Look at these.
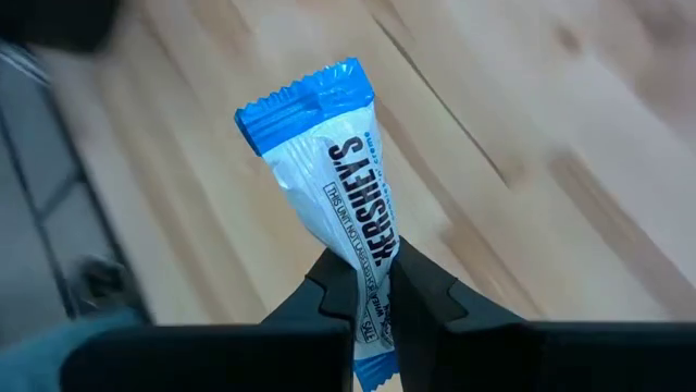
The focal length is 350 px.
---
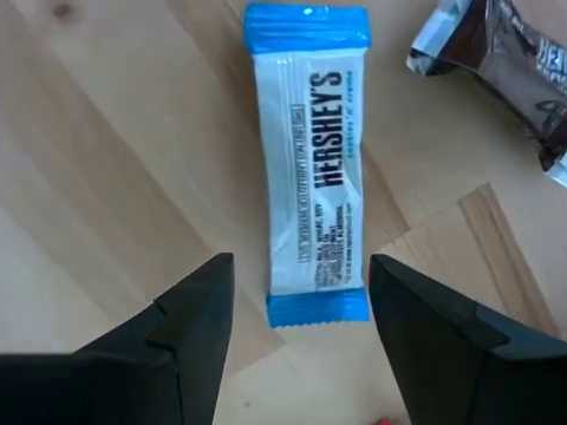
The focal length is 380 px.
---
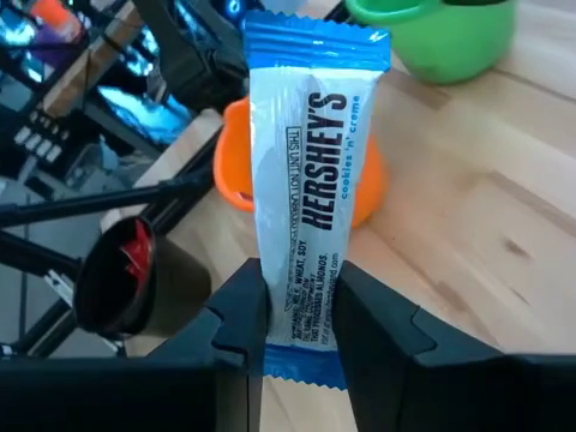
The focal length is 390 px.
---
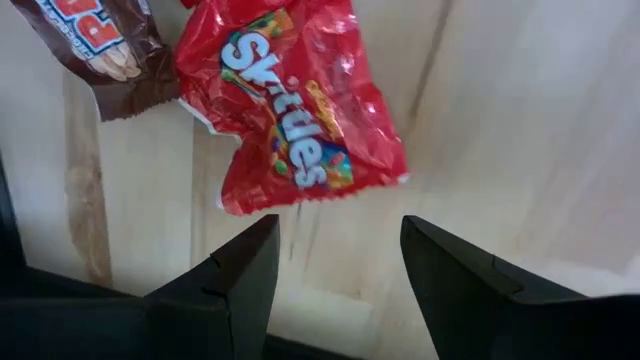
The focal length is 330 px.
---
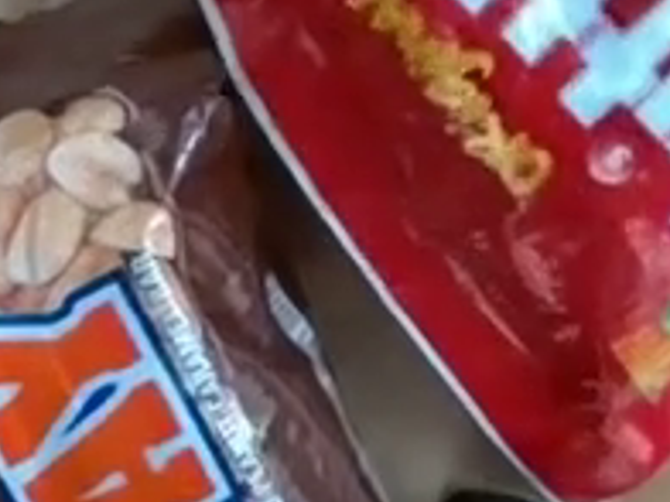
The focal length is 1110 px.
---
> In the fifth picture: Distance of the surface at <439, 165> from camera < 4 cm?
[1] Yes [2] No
2
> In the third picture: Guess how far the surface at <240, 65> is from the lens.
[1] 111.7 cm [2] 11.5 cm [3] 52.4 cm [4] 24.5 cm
3
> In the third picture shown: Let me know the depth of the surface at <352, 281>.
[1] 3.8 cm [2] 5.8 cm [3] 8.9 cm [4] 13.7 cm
3
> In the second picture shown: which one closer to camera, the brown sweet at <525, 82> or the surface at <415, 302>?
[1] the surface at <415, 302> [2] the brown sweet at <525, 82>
1
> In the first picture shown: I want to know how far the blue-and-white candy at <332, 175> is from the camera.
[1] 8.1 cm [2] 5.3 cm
1
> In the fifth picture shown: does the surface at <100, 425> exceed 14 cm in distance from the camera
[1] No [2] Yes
1
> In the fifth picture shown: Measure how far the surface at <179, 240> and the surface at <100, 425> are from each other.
1.3 cm.
